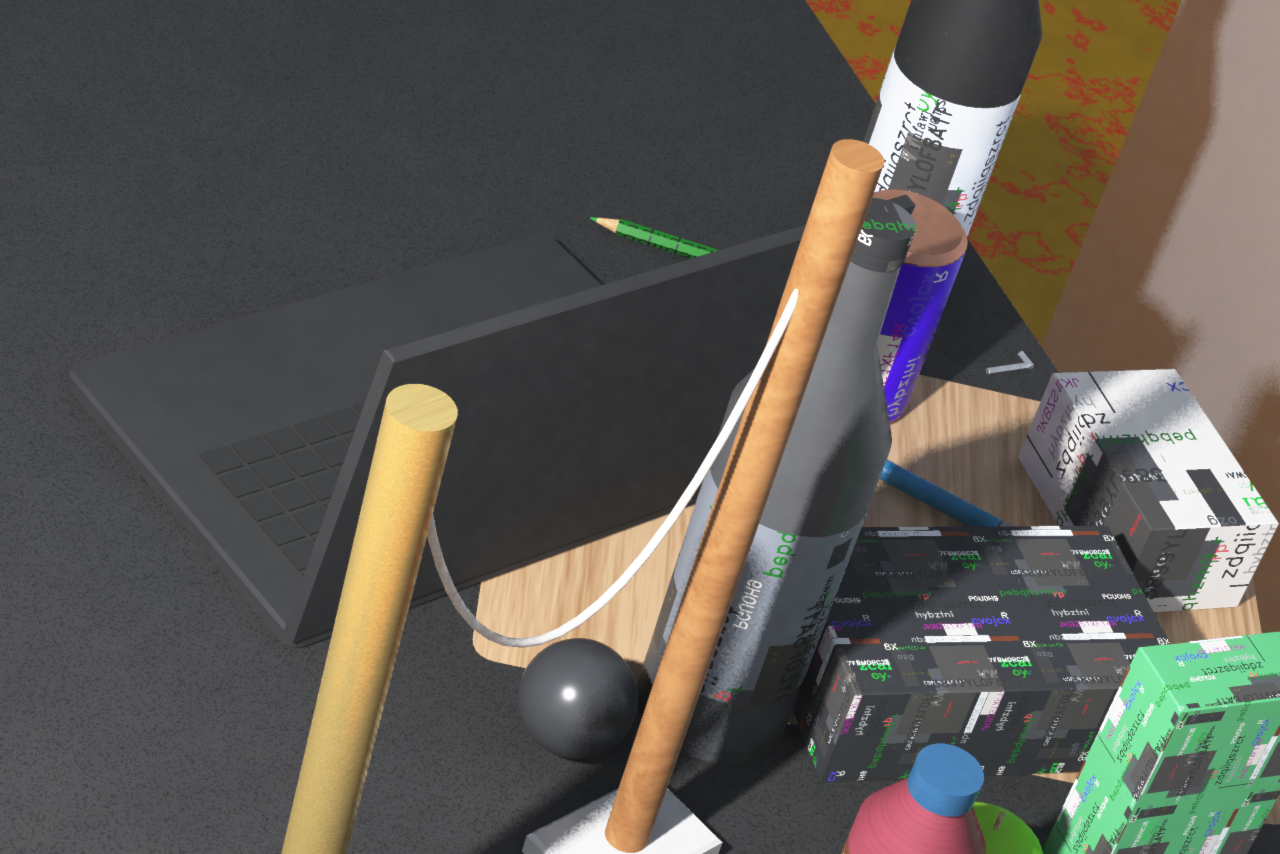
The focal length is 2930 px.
Work out which of the bottle located at (796, 518) and the box located at (1150, 483) is closer to the camera.
The bottle.

What's the distance to the hex key located at (1013, 366) from the camera position? A rough figure will do.
Roughly 171 cm.

Depth estimate for the ball located at (577, 698), please. A rough figure will do.
Roughly 135 cm.

Compute the depth of the spot at (1200, 30) in camera coordinates. A rough figure will do.
Roughly 212 cm.

Find which of the spot at (1208, 501) and the spot at (1140, 749) lies farther from the camera.
The spot at (1208, 501).

how far away is the spot at (253, 479) from the camera in this shot
A rough figure will do.
Roughly 147 cm.

Assess if the spot at (13, 848) is at a larger distance from the camera than the spot at (709, 442).
No.

